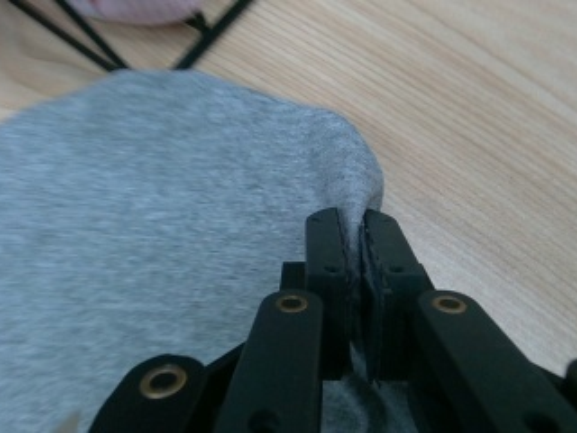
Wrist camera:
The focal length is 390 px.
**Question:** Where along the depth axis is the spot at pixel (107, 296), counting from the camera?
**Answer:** 107 mm

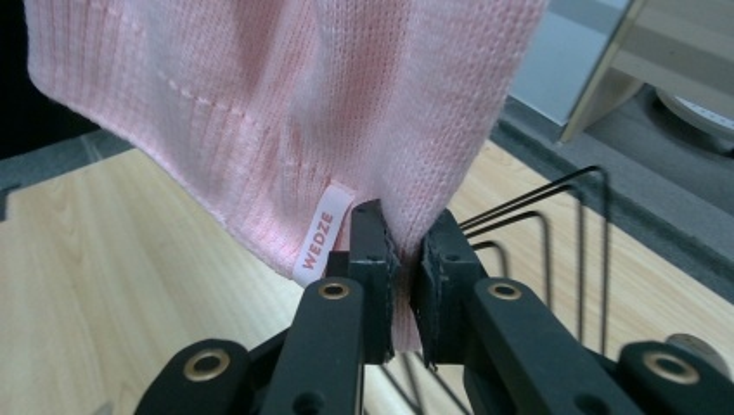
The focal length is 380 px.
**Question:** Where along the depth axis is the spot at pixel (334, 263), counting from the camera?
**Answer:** 89 mm

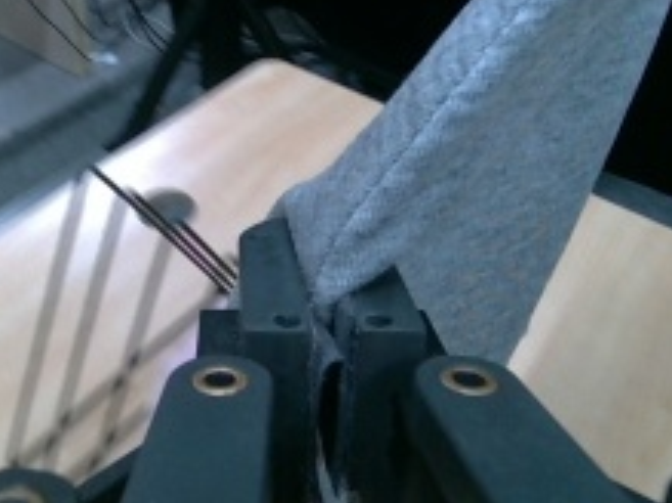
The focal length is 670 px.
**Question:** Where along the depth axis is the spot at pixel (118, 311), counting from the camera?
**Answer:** 467 mm

